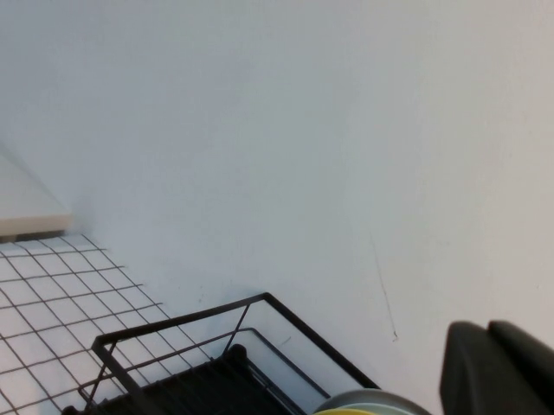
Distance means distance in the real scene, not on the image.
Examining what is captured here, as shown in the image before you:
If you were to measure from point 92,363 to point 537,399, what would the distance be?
1.935 feet

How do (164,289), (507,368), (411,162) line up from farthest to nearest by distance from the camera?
(164,289) → (411,162) → (507,368)

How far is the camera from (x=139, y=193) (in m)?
0.785

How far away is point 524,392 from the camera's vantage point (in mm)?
84

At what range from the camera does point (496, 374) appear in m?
0.089

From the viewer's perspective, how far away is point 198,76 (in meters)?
0.706

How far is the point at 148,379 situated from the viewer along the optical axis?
603 millimetres

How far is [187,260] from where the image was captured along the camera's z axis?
2.454 ft

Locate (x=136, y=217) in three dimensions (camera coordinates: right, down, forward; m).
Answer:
(-0.203, 0.006, 0.795)

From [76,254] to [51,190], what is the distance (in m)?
0.162

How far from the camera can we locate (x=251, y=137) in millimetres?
670

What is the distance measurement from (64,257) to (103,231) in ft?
0.265

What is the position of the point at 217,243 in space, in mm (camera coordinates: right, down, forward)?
(-72, 41, 716)

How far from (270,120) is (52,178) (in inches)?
17.47

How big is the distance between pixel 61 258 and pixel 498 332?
0.748m

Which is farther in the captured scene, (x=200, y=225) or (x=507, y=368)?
(x=200, y=225)

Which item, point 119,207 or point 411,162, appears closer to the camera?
point 411,162

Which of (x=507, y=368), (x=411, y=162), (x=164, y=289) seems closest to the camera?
(x=507, y=368)

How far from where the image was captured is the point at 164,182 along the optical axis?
0.757 metres

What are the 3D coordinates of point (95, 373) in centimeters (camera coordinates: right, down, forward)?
(-19.6, 18.0, 59.1)

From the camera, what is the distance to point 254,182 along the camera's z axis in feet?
2.210

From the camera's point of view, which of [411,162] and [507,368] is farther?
[411,162]

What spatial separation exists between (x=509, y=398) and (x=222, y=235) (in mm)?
635
